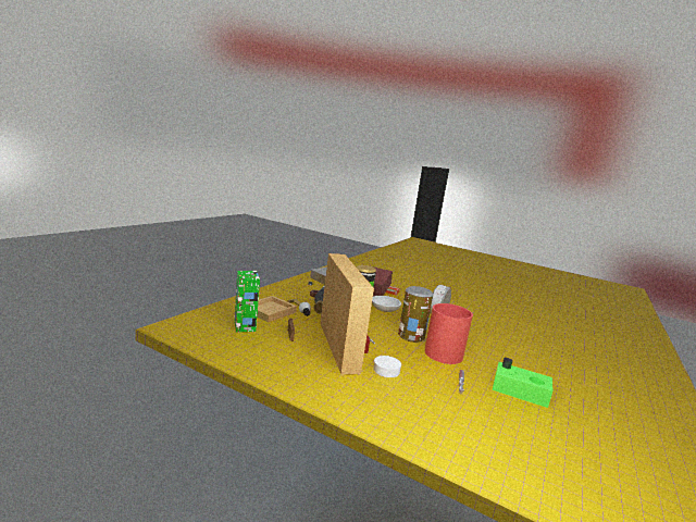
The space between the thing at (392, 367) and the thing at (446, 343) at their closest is 4.1 inches.
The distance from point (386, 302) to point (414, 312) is 9.6 inches.
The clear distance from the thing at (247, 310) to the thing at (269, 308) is 1.0 inches.
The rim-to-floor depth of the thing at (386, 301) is 0.8 inches.
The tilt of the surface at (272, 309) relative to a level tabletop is 6 degrees.
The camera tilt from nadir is 75 degrees.
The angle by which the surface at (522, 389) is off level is 90 degrees.
